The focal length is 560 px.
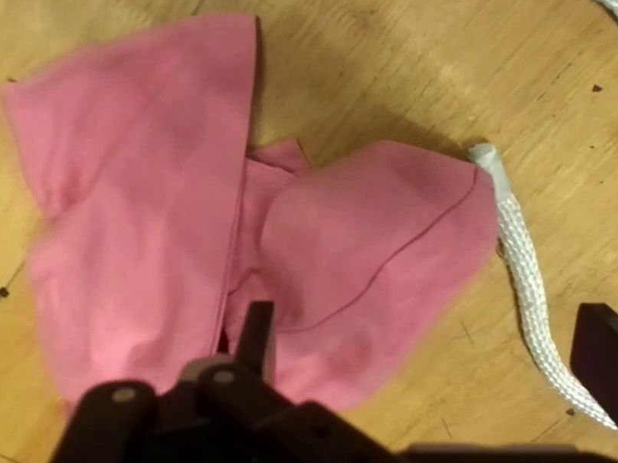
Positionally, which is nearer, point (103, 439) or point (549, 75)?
point (103, 439)

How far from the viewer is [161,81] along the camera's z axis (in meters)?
0.249

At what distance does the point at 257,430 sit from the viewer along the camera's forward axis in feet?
0.306

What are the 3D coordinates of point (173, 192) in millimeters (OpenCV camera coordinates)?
(-60, -17, 251)

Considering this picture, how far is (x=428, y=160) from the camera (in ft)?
0.784

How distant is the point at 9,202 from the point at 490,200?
0.230 m

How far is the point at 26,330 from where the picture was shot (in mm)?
307

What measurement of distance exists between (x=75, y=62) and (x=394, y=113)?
146mm

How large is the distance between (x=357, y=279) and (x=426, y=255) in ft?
0.122

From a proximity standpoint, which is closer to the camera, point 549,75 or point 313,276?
point 313,276

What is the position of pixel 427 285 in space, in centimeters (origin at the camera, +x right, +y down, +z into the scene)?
(5.6, 2.5, 26.0)

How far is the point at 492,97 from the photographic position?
266 millimetres

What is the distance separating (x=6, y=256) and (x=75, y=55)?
11.0 centimetres

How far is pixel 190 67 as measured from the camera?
0.247 meters

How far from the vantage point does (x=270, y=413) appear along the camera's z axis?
99 millimetres

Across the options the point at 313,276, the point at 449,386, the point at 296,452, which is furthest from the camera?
the point at 449,386

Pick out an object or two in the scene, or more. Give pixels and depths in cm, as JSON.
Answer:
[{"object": "crumpled pink cloth", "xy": [151, 218], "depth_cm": 25.0}]

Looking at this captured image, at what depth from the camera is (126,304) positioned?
0.827ft
